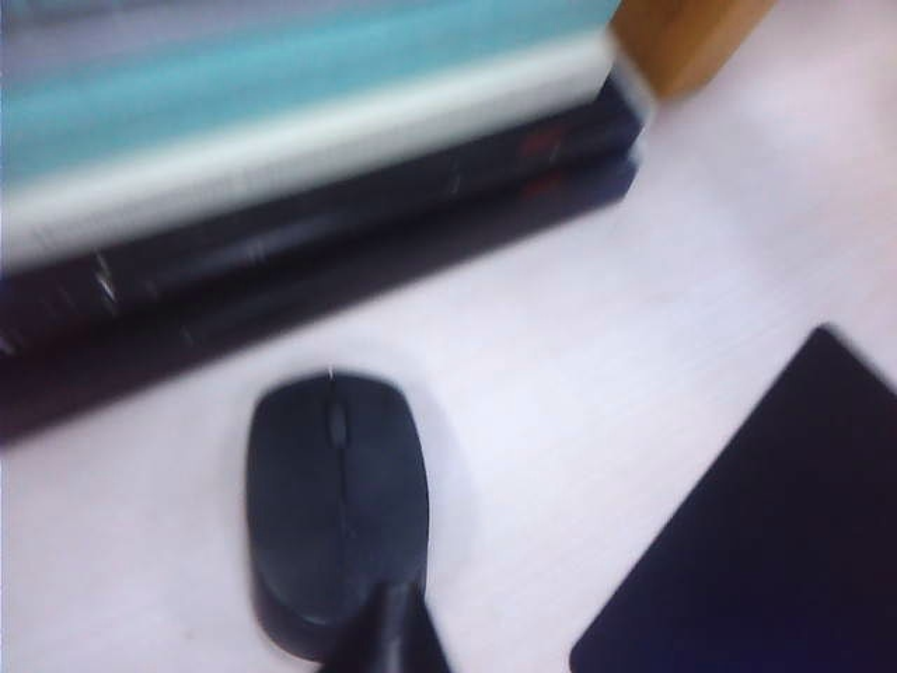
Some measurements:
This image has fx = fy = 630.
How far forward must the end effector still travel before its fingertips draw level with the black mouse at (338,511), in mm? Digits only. 86
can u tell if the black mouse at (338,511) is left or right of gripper left
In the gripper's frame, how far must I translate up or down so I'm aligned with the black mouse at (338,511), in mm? 67 down
